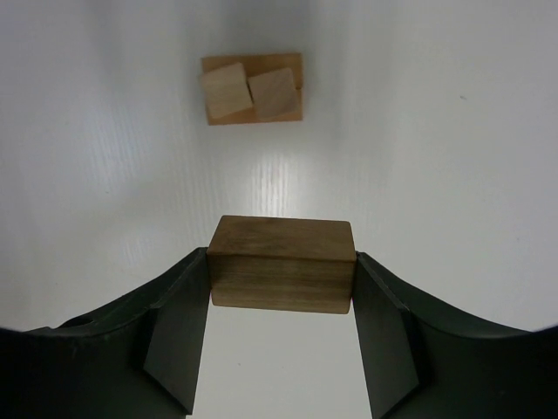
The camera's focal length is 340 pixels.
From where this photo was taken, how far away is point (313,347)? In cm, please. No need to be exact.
Depth: 37 centimetres.
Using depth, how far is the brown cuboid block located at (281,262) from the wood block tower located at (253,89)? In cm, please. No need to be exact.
Straight line: 15 centimetres.
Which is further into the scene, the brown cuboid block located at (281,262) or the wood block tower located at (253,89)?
The wood block tower, by depth.
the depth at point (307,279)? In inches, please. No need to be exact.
It's roughly 5 inches from the lens.
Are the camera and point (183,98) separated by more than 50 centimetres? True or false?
false
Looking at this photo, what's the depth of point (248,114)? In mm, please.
Looks like 262 millimetres.
